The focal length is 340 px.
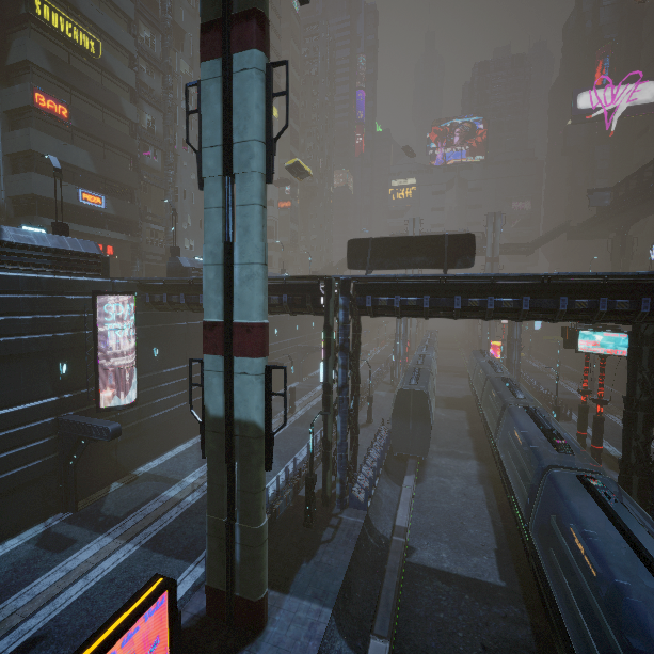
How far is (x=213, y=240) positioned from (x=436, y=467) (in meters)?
22.5

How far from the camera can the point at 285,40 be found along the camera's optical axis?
77.4 meters

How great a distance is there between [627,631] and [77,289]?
23649mm

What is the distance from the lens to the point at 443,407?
39416mm

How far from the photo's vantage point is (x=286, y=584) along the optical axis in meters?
13.2

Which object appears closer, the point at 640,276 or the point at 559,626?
the point at 559,626

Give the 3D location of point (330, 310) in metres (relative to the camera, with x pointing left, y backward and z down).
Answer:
(-0.15, -17.31, -0.83)

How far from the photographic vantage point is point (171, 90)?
39.3 meters

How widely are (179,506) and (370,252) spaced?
59.8 feet

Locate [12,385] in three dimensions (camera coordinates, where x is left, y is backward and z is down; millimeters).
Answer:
(14144, -15112, 2623)

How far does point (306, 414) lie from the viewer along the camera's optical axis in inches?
1287

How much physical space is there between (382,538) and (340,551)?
10.5 ft

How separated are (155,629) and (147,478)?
11199 millimetres

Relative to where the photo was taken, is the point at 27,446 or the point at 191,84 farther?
the point at 27,446

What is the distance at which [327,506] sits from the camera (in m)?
18.1

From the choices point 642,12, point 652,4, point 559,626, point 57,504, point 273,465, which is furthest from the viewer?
point 642,12

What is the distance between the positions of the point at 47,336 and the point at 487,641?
22282mm

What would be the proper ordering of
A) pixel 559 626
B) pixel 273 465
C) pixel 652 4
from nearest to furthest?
pixel 559 626, pixel 273 465, pixel 652 4

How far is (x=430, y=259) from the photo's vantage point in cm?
2095

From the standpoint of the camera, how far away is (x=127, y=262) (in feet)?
114

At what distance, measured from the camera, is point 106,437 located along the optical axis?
15788mm

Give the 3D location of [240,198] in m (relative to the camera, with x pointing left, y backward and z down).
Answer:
(2.62, -10.27, -3.89)

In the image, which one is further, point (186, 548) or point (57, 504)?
point (57, 504)
